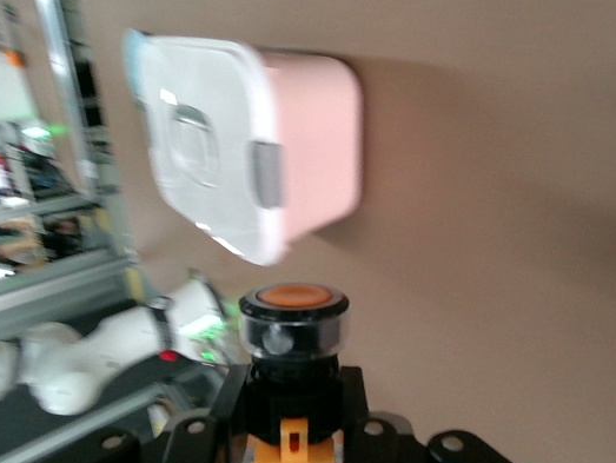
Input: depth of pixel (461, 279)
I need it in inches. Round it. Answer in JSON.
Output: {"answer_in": 19}
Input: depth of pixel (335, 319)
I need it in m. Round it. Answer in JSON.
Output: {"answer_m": 0.14}
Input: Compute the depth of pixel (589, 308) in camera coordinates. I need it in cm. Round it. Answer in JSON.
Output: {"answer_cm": 37}
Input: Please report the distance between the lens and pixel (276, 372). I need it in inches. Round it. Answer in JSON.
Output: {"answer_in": 5}
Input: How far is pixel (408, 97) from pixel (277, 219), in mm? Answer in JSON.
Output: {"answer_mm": 185}
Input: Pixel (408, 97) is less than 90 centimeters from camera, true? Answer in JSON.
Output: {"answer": true}
